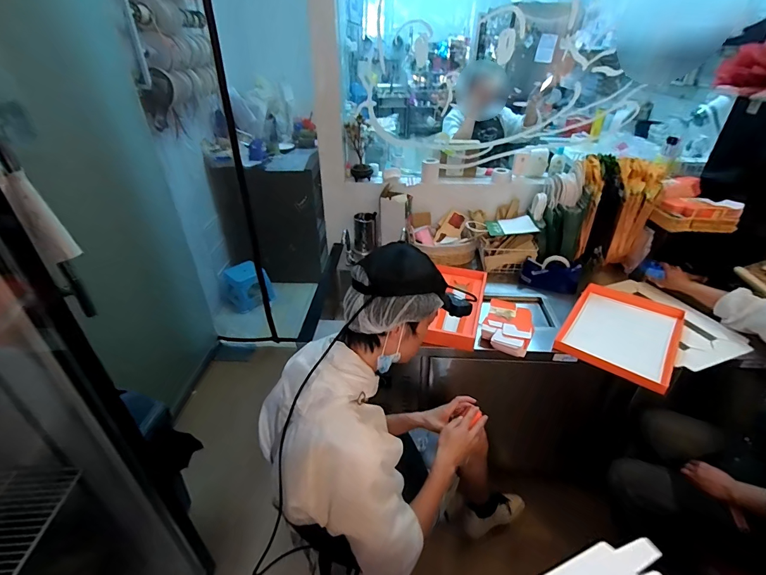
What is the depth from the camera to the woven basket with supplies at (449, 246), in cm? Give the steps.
Edges: (411, 239), (475, 239)
True size across the line of sight ≈ 28.6 cm
Size in pixels = 475 - 411 = 64 px
Focal length ≈ 370 px
Distance = focal length * true size / size in pixels = 370 * 28.6 / 64 = 165.3 cm
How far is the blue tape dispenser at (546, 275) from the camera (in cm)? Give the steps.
Edges: (521, 266), (580, 278)
True size across the line of sight ≈ 23.4 cm
Size in pixels = sqrt((580 - 521)^2 + (278 - 266)^2) = 60 px
Distance = focal length * true size / size in pixels = 370 * 23.4 / 60 = 144.3 cm
